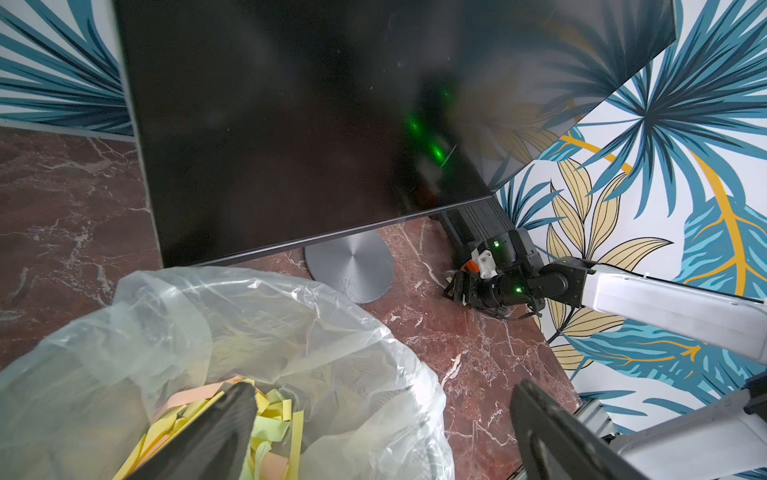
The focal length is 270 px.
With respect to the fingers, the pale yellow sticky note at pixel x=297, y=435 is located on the left.
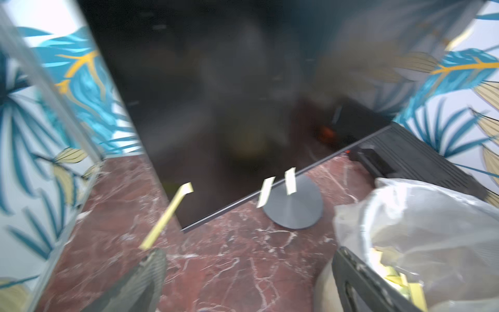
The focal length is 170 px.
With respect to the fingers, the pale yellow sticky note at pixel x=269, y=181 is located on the right.
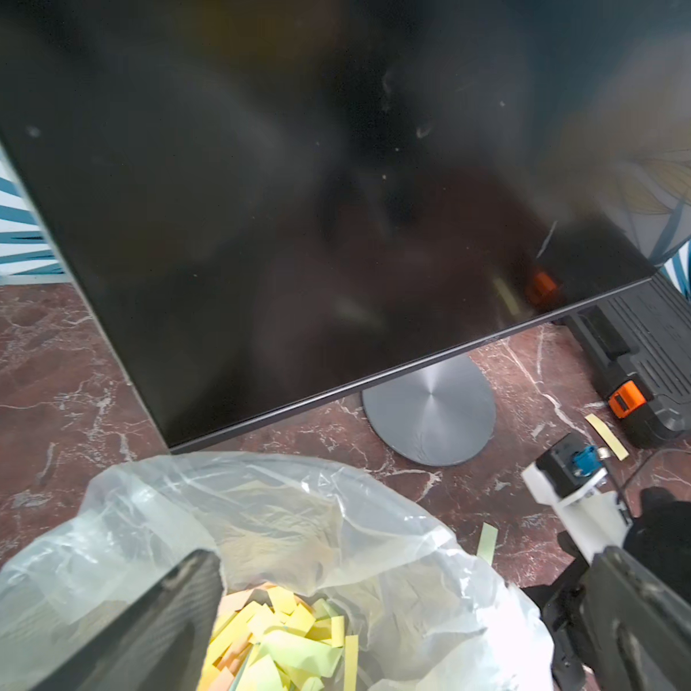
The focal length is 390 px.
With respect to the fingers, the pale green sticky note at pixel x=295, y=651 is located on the left.
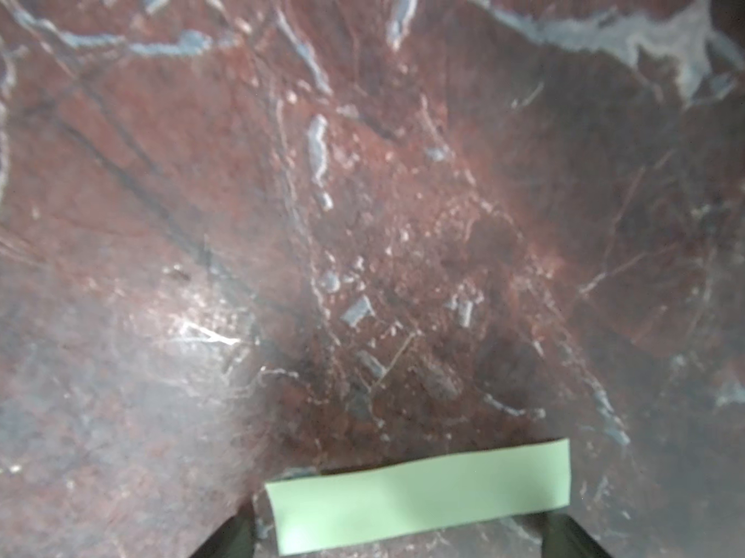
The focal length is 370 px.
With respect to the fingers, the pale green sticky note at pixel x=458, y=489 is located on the right.
